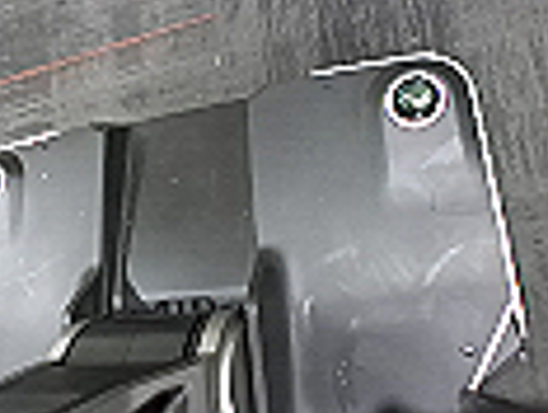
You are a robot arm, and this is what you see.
Q1. How far off is point (419,110) from whoever took this picture? I need it in cm. Digits only.
A1. 39.5

Q2. Report the point-to-point distance between point (358,396) and point (283,344). I need it in cm. Digits only.
A2. 8.0

Q3. Given 90 centimeters, is point (414,49) nearer the camera than that?
A3. Yes.

Q4. Out of point (114,35) and point (372,359), which is closer in?
A4. point (372,359)

Q5. Calculate the distance from point (114,35) to point (419,110). I need it in cm. Digits only.
A5. 68.2

Q6. Camera distance of point (358,396)? I need it in cm. Digits only.
A6. 36.7

Q7. Point (194,124) — depth? I need it in cm. Digits only.
A7. 52.8

Q8. How much is the distance from point (372,359) to point (194,124)? I need it in cm. Digits only.
A8. 34.8

